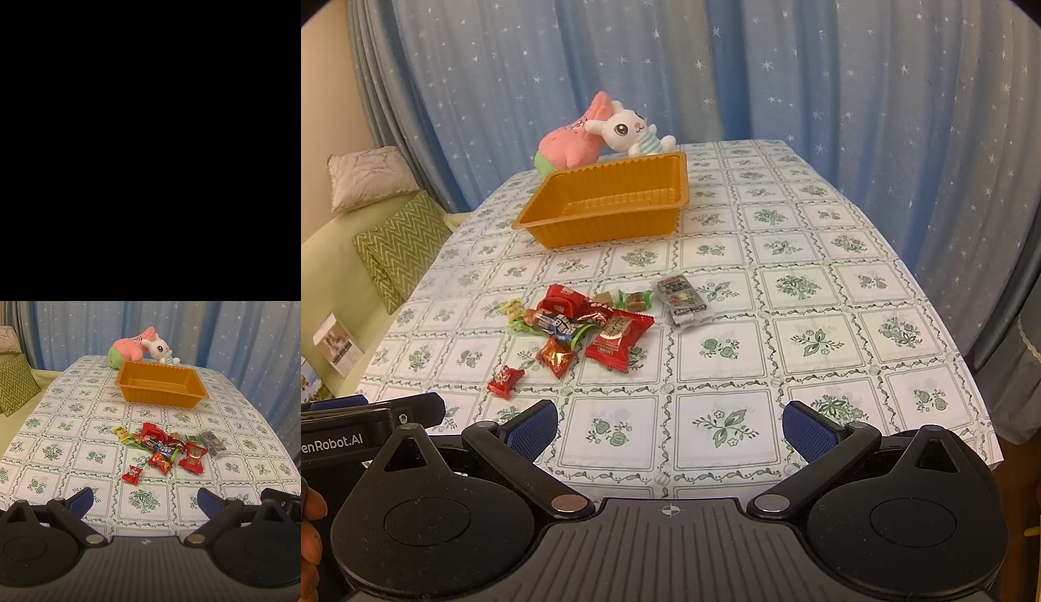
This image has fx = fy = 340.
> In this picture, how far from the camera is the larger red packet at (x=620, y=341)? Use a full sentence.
The depth of the larger red packet at (x=620, y=341) is 33 centimeters.
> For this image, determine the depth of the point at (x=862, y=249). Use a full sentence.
Seen from the camera, the point at (x=862, y=249) lies at a depth of 43 centimeters.
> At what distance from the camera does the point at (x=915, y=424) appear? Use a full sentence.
The point at (x=915, y=424) appears at a camera distance of 24 centimeters.
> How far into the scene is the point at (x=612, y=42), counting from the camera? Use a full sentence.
The image puts the point at (x=612, y=42) at a depth of 75 centimeters.
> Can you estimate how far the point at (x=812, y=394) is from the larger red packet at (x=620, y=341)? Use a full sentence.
Between the larger red packet at (x=620, y=341) and the point at (x=812, y=394), the distance is 19 centimeters.
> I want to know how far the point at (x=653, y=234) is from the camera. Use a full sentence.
The camera sees the point at (x=653, y=234) at a depth of 51 centimeters.
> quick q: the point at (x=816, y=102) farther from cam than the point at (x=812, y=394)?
yes
